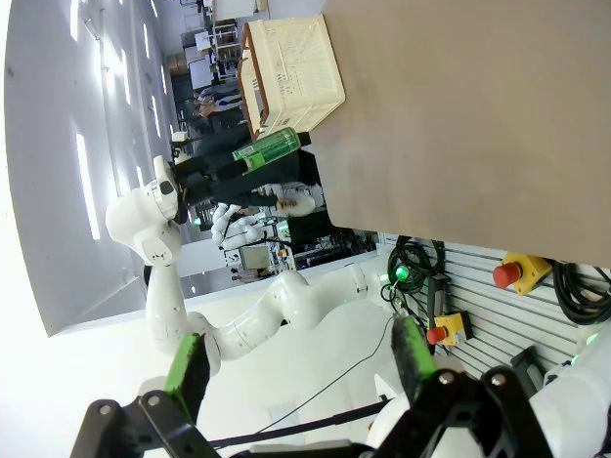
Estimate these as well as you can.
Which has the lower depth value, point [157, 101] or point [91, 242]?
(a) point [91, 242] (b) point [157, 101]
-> (a)
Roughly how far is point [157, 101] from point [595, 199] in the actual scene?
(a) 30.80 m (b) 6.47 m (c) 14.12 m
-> (b)
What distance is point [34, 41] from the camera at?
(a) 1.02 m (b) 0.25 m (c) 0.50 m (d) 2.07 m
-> (d)
